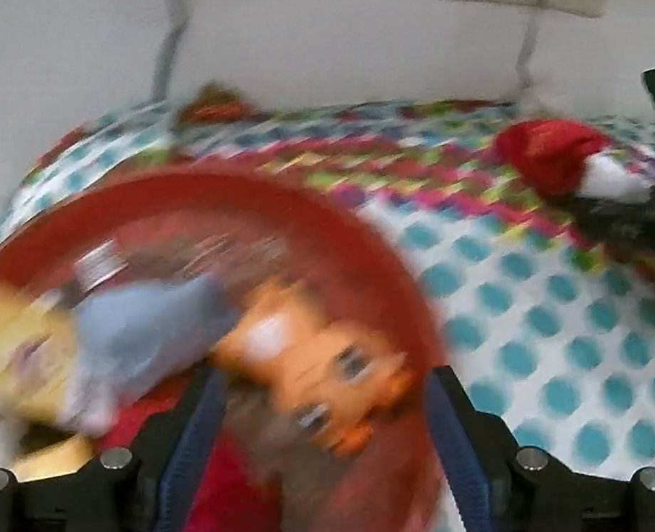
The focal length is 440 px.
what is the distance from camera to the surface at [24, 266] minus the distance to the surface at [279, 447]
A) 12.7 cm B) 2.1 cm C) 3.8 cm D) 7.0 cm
D
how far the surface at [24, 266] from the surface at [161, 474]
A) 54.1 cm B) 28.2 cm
B
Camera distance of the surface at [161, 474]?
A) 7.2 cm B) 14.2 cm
A
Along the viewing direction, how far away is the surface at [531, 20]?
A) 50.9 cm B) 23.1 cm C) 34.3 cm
C
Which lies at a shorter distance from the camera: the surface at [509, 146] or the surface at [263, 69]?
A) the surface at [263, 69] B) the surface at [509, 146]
B
